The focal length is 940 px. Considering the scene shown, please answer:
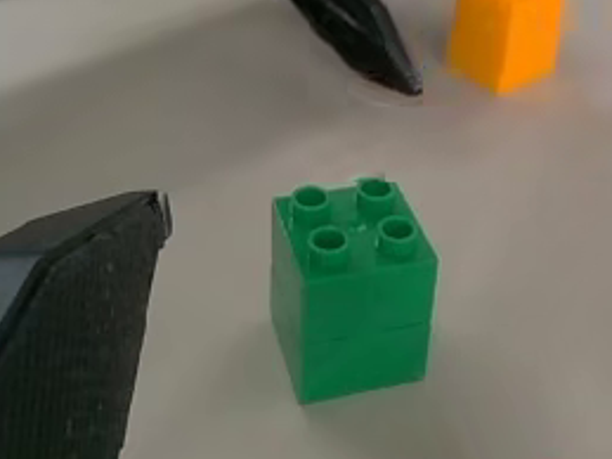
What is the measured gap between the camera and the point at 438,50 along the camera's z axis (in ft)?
1.206

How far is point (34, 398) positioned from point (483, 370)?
176mm

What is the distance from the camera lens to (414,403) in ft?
0.749

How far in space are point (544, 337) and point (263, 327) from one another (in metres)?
0.074

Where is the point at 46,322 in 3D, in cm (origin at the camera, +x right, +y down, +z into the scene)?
(-2.0, 0.7, 7.6)

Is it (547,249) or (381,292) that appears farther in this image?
(547,249)

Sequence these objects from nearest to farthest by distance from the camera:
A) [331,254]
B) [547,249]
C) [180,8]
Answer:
[331,254] < [547,249] < [180,8]

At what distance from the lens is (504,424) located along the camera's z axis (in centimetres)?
22.3

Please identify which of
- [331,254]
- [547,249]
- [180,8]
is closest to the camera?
[331,254]

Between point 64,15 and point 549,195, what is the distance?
0.204 metres

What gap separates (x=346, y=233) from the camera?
0.690 ft

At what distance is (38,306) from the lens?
0.247ft

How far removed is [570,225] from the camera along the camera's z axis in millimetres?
283

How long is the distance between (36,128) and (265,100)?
0.075m

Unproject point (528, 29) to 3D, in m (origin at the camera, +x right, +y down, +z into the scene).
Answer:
(0.082, -0.074, 0.333)

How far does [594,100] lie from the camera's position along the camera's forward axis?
1.137ft

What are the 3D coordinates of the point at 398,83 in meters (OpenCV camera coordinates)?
(0.034, -0.053, 0.336)

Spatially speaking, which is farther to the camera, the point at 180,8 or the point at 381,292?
the point at 180,8

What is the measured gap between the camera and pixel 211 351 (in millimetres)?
241

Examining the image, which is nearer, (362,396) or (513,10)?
(362,396)

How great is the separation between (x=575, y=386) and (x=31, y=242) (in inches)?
7.01

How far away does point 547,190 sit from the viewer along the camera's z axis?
0.298 m
